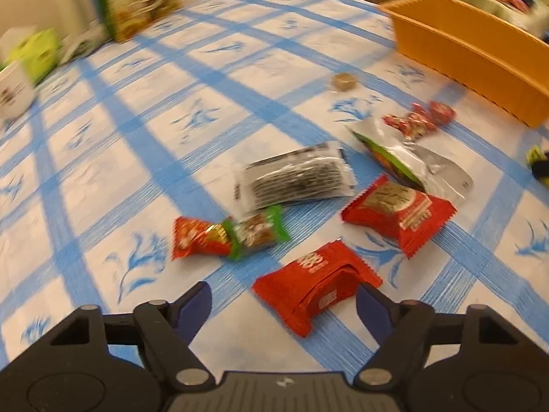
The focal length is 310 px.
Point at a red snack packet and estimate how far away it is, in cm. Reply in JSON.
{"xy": [326, 276], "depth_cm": 17.4}
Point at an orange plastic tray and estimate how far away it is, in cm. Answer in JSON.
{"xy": [477, 49], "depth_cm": 26.3}
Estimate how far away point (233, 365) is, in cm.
17.2
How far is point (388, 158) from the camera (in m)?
0.234
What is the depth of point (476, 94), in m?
0.317
